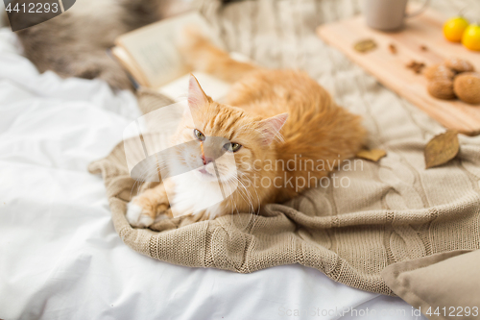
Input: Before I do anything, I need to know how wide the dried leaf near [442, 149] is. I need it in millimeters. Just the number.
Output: 34
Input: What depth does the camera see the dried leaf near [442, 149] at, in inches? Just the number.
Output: 16.1
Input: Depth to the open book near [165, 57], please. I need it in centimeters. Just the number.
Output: 58.9
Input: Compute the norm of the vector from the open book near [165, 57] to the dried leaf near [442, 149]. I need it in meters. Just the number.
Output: 0.446
